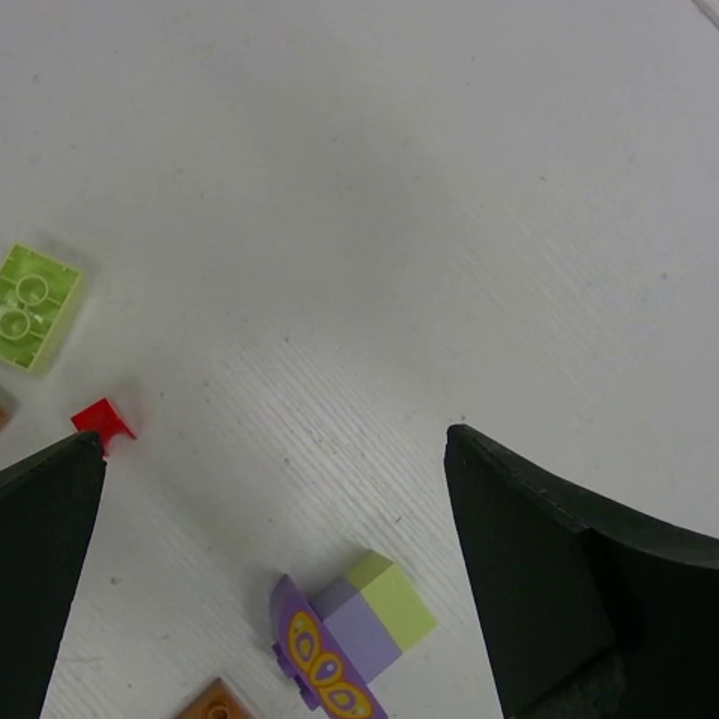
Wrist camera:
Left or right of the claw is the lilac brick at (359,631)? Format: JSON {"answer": "right"}
